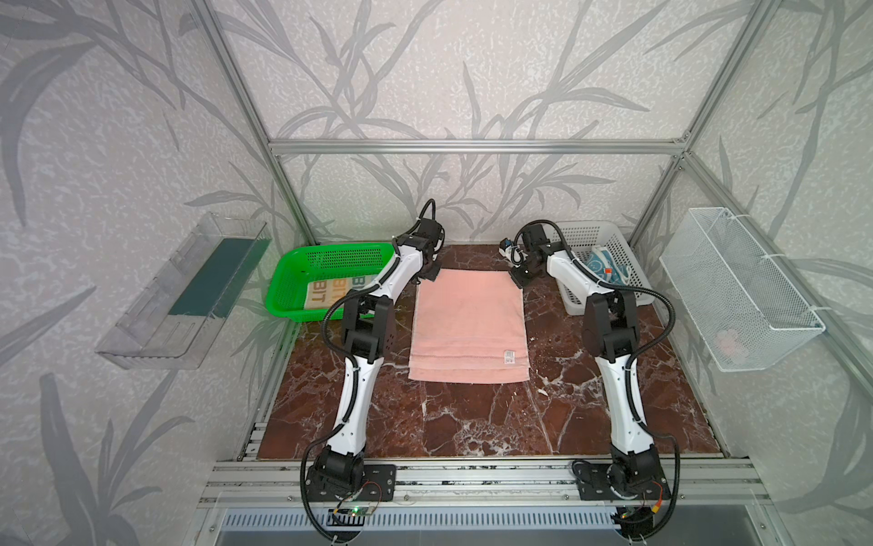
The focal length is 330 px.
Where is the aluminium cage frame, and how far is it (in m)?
(279, 149), 0.955 m
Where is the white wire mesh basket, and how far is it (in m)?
(745, 323), 0.776 m
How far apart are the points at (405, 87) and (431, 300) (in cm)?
59.5
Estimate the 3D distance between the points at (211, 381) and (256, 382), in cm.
17.9
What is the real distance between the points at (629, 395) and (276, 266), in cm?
101.9
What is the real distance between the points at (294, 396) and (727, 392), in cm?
112.3
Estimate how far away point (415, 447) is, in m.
0.81
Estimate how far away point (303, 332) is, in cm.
100.5
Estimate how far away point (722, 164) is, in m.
0.87
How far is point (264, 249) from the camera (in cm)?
78.0
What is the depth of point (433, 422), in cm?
84.3
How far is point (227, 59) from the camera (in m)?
0.78
